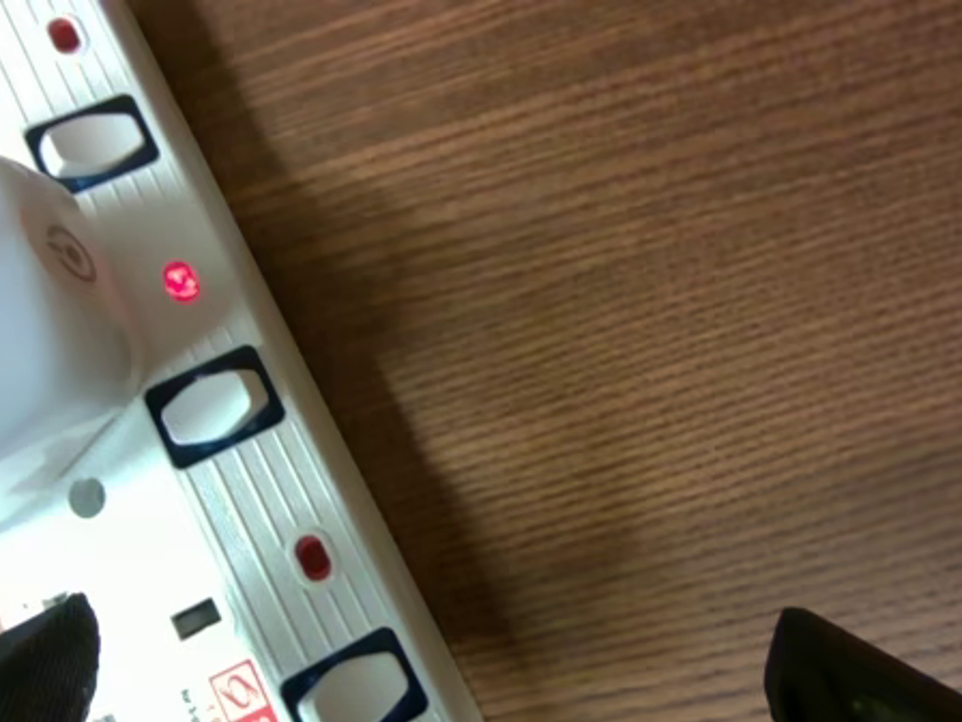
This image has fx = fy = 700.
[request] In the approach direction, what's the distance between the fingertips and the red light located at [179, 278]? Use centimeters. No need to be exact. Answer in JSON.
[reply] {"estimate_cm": 5}
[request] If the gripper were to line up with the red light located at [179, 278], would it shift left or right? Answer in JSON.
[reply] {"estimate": "left"}
